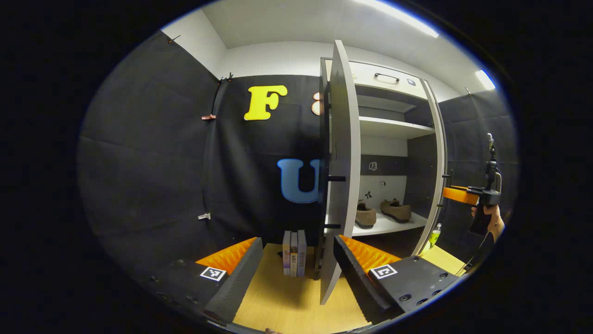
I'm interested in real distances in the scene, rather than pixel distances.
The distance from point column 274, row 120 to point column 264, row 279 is 111 cm.
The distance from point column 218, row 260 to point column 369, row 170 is 76 cm.
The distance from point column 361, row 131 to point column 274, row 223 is 88 cm.
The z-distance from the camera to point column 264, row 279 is 56 cm.
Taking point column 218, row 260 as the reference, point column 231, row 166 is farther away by 84 cm.
